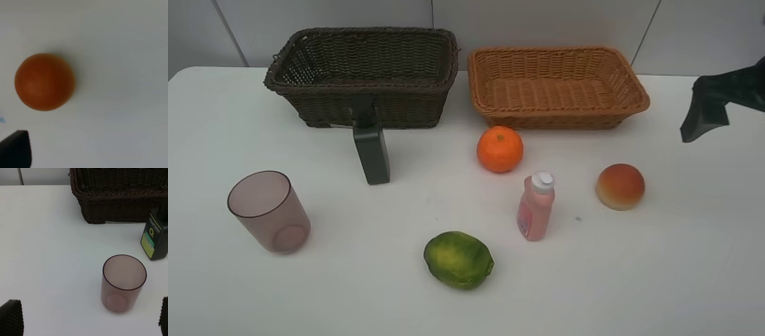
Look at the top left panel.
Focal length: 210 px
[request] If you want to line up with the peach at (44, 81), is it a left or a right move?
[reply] left
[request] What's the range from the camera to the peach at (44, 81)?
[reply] about 22.5 centimeters
